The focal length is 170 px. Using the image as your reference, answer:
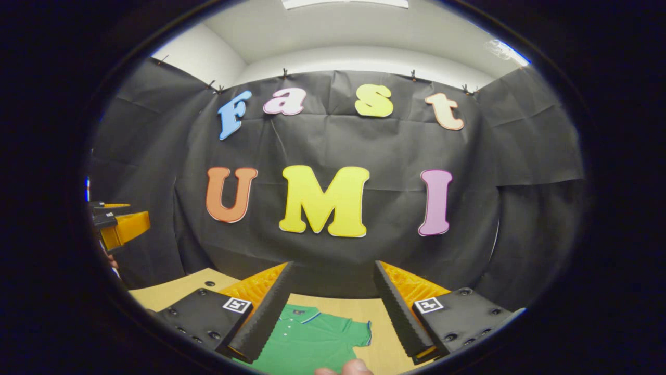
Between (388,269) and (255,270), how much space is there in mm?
734

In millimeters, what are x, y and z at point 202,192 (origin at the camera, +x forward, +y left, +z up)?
(650, 660, -5)

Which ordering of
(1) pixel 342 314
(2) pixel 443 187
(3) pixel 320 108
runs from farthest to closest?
1. (3) pixel 320 108
2. (2) pixel 443 187
3. (1) pixel 342 314

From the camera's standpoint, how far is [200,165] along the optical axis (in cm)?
65.0

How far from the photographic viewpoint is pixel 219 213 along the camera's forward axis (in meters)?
0.65

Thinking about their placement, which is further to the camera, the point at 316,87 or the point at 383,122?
the point at 316,87

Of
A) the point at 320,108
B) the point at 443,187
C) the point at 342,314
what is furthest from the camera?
the point at 320,108

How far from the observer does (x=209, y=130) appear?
2.346 feet

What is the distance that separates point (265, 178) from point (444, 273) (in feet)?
3.19

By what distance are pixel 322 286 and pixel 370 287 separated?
8.20 inches

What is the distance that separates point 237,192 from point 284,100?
594 mm

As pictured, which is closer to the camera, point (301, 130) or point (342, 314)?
point (342, 314)

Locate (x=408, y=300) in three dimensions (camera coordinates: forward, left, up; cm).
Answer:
(7.1, -4.4, -7.2)

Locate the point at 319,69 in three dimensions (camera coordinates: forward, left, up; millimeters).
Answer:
(811, 96, 919)

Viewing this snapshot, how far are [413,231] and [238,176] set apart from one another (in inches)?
31.82

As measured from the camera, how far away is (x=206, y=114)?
724mm

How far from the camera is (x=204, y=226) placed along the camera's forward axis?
0.64 m

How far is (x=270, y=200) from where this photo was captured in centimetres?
67.6

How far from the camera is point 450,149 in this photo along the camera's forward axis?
612 mm

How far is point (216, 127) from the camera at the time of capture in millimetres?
721

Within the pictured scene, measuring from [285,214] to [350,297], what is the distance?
513 millimetres

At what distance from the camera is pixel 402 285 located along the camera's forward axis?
9.1cm
